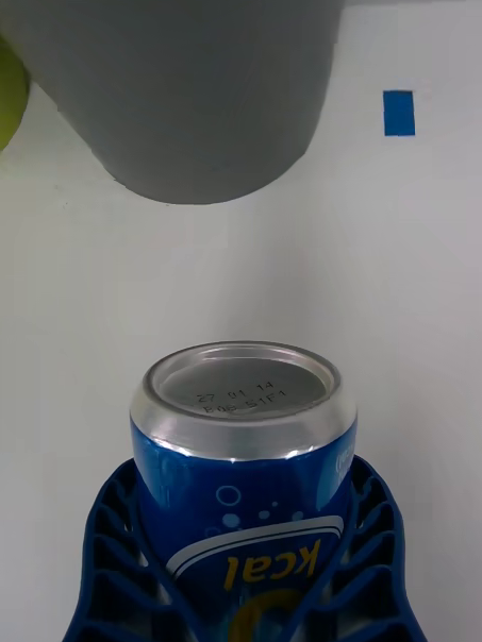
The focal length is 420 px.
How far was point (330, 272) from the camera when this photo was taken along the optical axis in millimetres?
228

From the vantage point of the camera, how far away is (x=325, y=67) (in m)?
0.22

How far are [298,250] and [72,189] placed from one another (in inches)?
5.88

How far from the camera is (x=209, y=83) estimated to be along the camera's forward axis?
0.548ft

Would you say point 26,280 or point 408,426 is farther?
point 26,280

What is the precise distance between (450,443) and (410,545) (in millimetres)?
50

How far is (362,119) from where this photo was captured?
25.7cm

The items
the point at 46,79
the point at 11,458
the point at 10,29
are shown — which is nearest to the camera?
the point at 10,29

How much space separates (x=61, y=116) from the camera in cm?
28.6

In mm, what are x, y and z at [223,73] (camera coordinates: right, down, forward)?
(-7, -99, 165)

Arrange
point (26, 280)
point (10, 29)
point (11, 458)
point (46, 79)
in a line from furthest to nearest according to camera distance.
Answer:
point (26, 280), point (11, 458), point (46, 79), point (10, 29)

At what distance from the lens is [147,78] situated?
16.0 centimetres

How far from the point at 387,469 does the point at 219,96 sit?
0.18 m

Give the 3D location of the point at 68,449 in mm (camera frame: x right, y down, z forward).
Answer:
(-89, 66, 214)

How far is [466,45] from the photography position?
266 mm

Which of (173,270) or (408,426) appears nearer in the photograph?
(408,426)

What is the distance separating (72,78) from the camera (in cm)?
16.5

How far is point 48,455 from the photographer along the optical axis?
0.704 feet

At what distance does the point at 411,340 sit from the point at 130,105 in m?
0.17

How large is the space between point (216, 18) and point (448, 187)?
0.526ft

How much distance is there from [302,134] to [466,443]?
7.25 inches

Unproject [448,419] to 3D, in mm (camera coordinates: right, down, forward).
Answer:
(99, 47, 199)

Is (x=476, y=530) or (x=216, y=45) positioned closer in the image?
(x=216, y=45)
